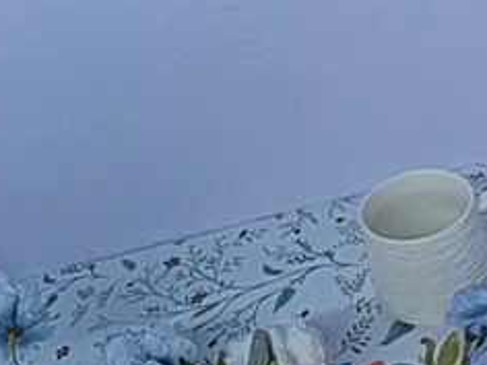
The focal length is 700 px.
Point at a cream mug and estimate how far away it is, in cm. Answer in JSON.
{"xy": [442, 234], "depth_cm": 48.1}
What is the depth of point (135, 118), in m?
0.673
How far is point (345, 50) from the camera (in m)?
0.617
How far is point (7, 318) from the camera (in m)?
0.495
